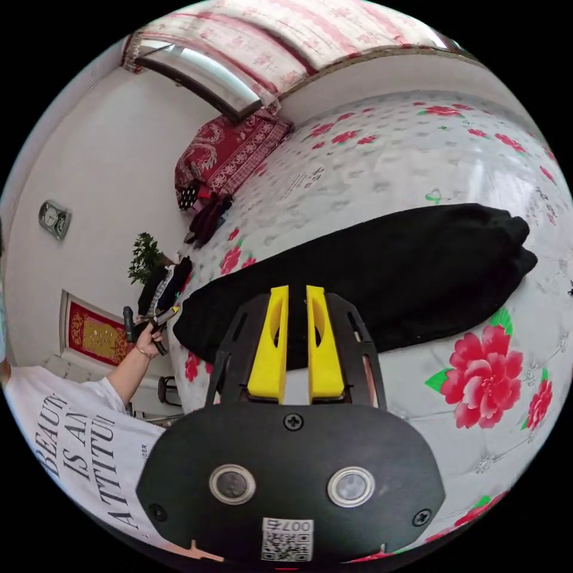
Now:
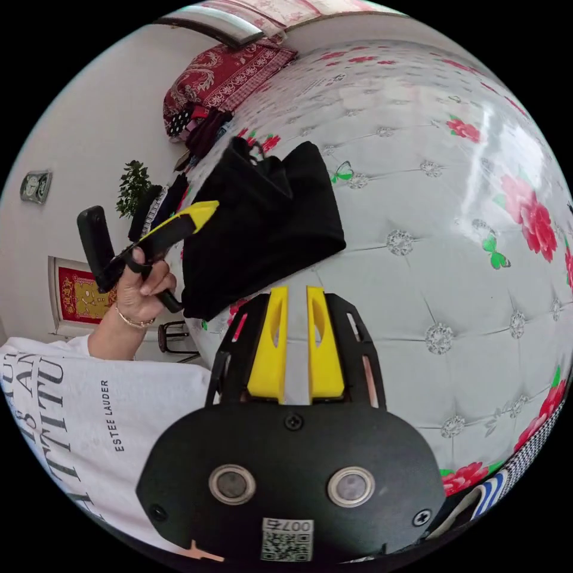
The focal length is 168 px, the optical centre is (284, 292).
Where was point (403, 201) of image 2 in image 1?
hidden
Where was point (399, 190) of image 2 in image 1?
hidden
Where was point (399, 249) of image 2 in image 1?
hidden
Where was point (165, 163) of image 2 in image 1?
[176, 231]
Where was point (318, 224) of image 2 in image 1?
hidden
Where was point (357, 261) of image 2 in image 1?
hidden
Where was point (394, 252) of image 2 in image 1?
hidden
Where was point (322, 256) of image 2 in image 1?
hidden
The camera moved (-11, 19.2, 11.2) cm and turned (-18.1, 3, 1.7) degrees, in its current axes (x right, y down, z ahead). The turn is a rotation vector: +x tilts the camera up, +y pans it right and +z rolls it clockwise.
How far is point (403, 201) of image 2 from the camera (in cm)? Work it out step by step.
Match in image 1: hidden, so can't triangulate
Depth by eye ~ 18.2 cm
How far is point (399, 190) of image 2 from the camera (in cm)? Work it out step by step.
Match in image 1: hidden, so can't triangulate
Depth by eye ~ 18.5 cm
